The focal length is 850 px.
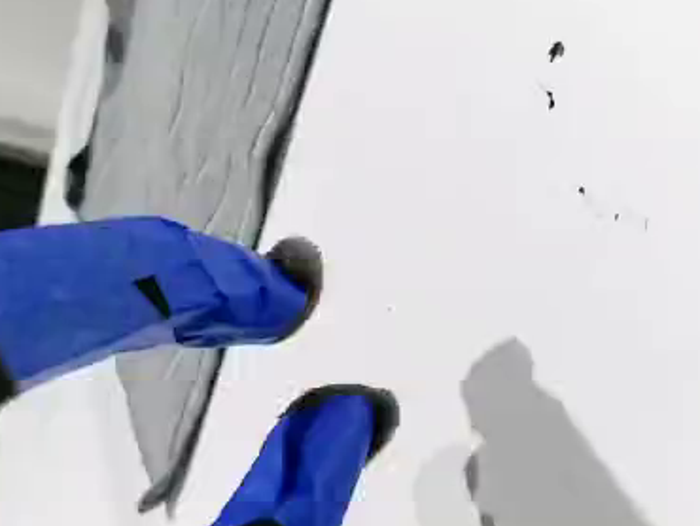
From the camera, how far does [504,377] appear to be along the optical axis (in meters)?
0.151

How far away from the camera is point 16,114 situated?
2.007m

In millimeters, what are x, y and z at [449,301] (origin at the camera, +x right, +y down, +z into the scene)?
(20, 8, 170)

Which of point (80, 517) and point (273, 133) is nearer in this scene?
point (273, 133)

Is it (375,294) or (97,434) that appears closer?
(375,294)

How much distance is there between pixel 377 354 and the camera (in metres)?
0.192

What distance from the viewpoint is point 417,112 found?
0.195 metres

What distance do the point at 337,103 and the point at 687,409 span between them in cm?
14.3

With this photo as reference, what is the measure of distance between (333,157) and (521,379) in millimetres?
102

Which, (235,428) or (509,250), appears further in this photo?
(235,428)

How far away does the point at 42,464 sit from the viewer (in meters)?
0.535

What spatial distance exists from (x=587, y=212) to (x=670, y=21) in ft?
0.104

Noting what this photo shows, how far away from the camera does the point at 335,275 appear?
0.217 m

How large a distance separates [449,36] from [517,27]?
25mm

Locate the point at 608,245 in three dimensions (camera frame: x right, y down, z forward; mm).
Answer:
(41, -3, 134)

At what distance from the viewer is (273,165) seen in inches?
10.55

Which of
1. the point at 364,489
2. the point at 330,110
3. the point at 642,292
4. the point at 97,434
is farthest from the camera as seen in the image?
the point at 97,434

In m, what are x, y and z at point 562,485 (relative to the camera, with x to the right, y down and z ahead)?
(0.034, 0.036, 0.133)

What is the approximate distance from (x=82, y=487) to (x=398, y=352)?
30.1 cm

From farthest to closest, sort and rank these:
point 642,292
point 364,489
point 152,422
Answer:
1. point 152,422
2. point 364,489
3. point 642,292

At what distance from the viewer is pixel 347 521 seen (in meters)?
0.191

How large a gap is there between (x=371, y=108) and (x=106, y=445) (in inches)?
9.92

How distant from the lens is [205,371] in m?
0.285
